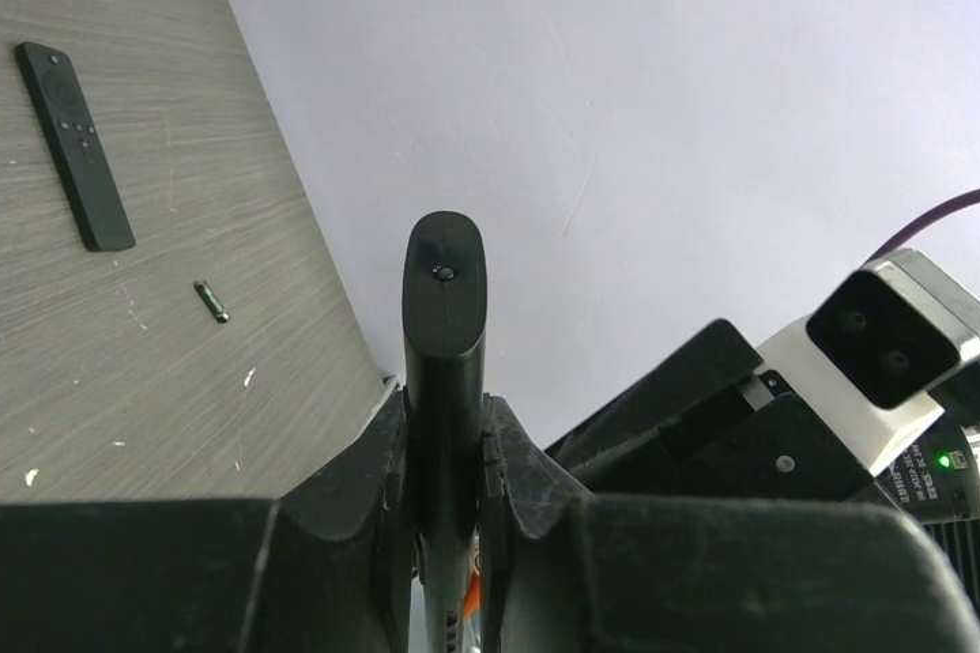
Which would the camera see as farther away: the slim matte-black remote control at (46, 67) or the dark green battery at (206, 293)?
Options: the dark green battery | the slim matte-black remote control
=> the dark green battery
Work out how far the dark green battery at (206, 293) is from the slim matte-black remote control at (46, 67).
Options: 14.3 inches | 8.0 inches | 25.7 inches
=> 8.0 inches
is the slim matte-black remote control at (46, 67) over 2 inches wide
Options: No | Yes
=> No
